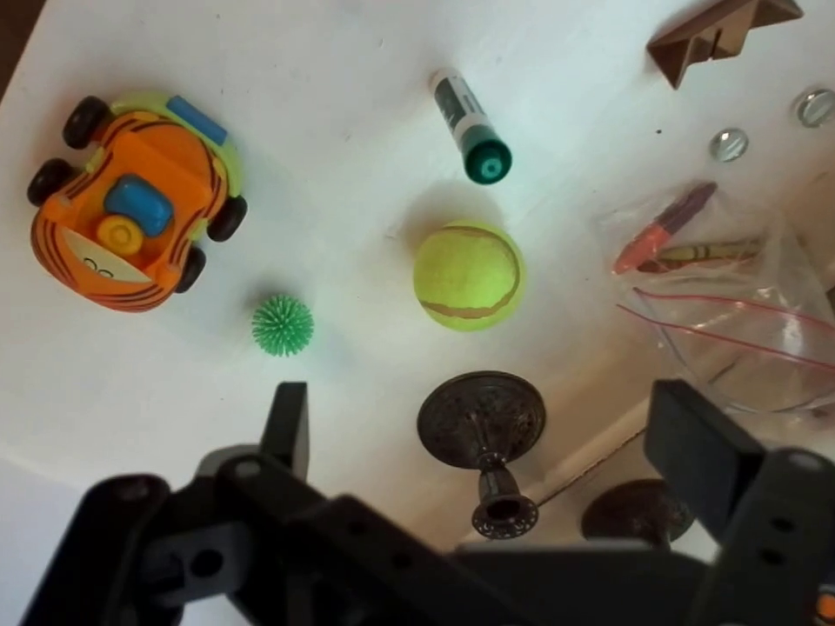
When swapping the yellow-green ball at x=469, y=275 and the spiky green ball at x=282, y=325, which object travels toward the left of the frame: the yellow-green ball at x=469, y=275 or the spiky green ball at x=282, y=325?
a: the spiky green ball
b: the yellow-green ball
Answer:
b
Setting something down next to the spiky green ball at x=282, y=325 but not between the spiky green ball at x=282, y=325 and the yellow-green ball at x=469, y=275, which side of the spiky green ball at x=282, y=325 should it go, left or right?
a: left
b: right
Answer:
a
